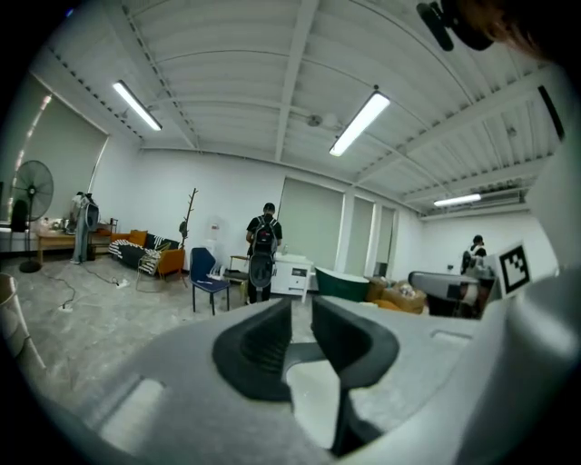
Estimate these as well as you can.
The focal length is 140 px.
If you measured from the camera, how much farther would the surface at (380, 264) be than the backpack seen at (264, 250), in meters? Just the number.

1.79

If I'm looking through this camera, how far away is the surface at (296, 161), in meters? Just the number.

2.73

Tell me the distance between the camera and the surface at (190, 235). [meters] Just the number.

2.40

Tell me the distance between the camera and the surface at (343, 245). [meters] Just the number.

3.15

